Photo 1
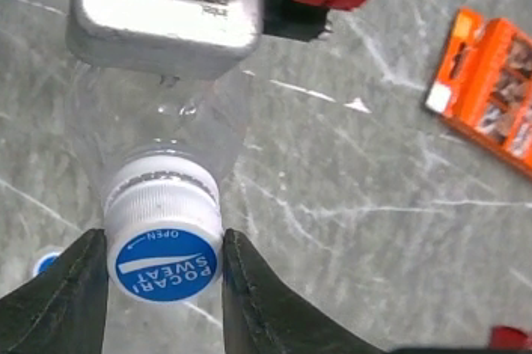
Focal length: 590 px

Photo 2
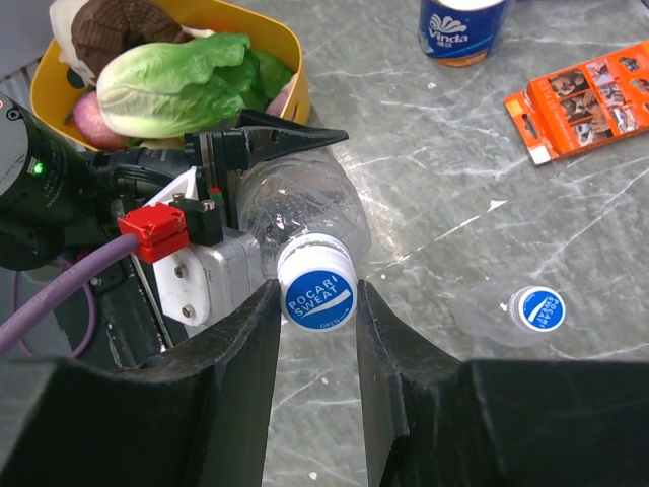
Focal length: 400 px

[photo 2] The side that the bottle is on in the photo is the right.
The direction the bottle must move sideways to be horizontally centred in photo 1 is right.
